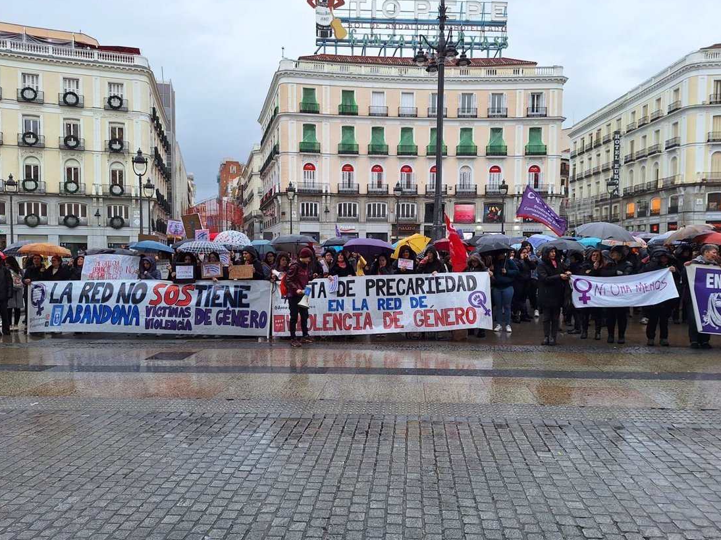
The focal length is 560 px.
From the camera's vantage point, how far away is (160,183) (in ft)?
203

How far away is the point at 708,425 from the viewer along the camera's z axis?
5605mm

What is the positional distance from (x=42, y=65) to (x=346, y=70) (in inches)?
976

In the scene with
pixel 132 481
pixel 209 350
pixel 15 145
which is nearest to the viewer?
pixel 132 481

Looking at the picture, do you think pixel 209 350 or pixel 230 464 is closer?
pixel 230 464

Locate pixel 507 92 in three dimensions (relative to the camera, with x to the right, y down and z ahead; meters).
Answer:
(13.08, -15.77, 50.25)

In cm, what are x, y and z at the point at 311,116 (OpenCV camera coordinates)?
(-430, -1351, 4951)

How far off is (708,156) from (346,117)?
1242 inches

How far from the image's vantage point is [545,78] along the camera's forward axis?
49610mm

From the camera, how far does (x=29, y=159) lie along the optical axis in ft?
148

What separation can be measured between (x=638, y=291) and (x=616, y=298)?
0.38 metres

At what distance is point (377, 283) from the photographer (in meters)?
10.7

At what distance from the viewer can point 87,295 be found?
11123 millimetres

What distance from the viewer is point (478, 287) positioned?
10.6 m

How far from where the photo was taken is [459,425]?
5.58 meters

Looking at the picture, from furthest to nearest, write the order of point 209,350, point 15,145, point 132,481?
point 15,145
point 209,350
point 132,481

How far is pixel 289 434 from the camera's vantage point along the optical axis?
17.4 feet

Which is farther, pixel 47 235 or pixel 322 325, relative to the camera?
pixel 47 235

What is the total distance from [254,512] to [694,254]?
11.3 m

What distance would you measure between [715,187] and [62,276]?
5282cm

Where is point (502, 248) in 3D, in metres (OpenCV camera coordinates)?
(2.77, -0.41, 10.97)

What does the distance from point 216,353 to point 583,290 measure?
672 cm

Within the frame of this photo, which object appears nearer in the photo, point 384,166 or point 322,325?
point 322,325
